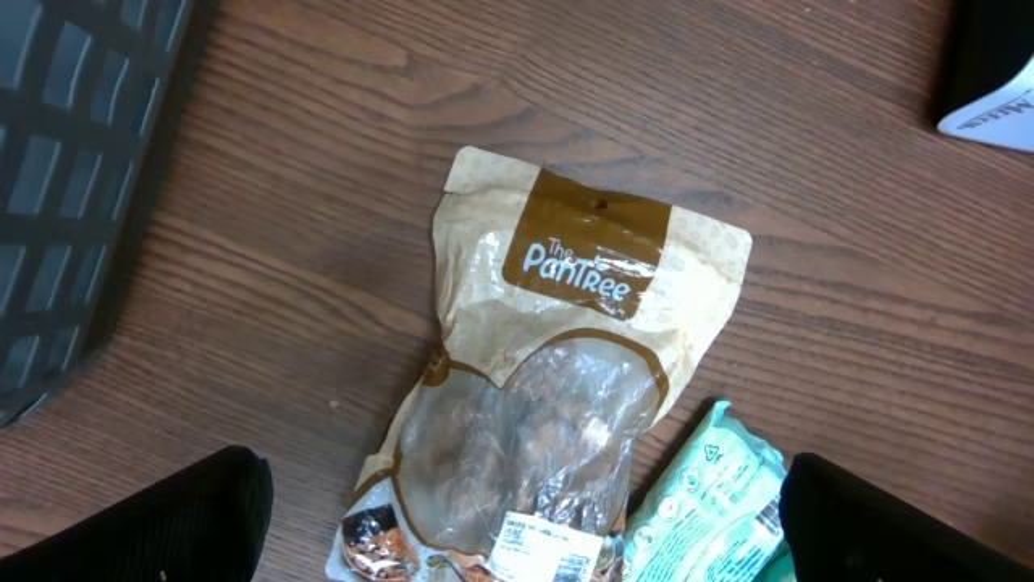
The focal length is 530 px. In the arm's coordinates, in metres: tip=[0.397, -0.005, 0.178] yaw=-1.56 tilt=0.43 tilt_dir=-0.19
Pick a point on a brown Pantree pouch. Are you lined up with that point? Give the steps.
Brown Pantree pouch: pixel (590, 275)
Where the gripper would land: (486, 353)
Error right in the picture ≈ 0.049 m
Error up in the picture ≈ 0.036 m
Picture right, in the arm's axes = (cos(yaw), sin(yaw)) = (cos(-1.56), sin(-1.56)) = (0.011, -1.000)
Picture up, in the arm's axes = (-sin(yaw), cos(yaw)) = (1.000, 0.011)
Move = error right × picture right + error up × picture up = 0.049 × (0.011, -1.000) + 0.036 × (1.000, 0.011) = (0.037, -0.049) m
Goal = tip + move = (0.397, -0.005) + (0.037, -0.049) = (0.434, -0.054) m
Distance to move = √(0.037² + (-0.049)²) = 0.061 m
Lined up (within 0.02 m)? 0.061 ≥ 0.02, so no
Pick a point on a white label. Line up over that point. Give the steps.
White label: pixel (543, 552)
Where the gripper would land: (486, 353)
Error right in the picture ≈ 0.029 m
Error up in the picture ≈ -0.095 m
Picture right, in the arm's axes = (cos(yaw), sin(yaw)) = (cos(-1.56), sin(-1.56)) = (0.011, -1.000)
Picture up, in the arm's axes = (-sin(yaw), cos(yaw)) = (1.000, 0.011)
Move = error right × picture right + error up × picture up = 0.029 × (0.011, -1.000) + (-0.095) × (1.000, 0.011) = (-0.095, -0.030) m
Goal = tip + move = (0.397, -0.005) + (-0.095, -0.030) = (0.302, -0.035) m
Distance to move = √((-0.095)² + (-0.030)²) = 0.100 m
Lined up to begin with (within 0.02 m)? 0.100 ≥ 0.02, so no
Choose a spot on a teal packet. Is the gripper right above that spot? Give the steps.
Teal packet: pixel (705, 527)
Where the gripper would land: (486, 353)
Error right in the picture ≈ 0.115 m
Error up in the picture ≈ -0.093 m
Picture right, in the arm's axes = (cos(yaw), sin(yaw)) = (cos(-1.56), sin(-1.56)) = (0.011, -1.000)
Picture up, in the arm's axes = (-sin(yaw), cos(yaw)) = (1.000, 0.011)
Move = error right × picture right + error up × picture up = 0.115 × (0.011, -1.000) + (-0.093) × (1.000, 0.011) = (-0.092, -0.116) m
Goal = tip + move = (0.397, -0.005) + (-0.092, -0.116) = (0.305, -0.121) m
Distance to move = √((-0.092)² + (-0.116)²) = 0.148 m
Lined up (within 0.02 m)? 0.148 ≥ 0.02, so no
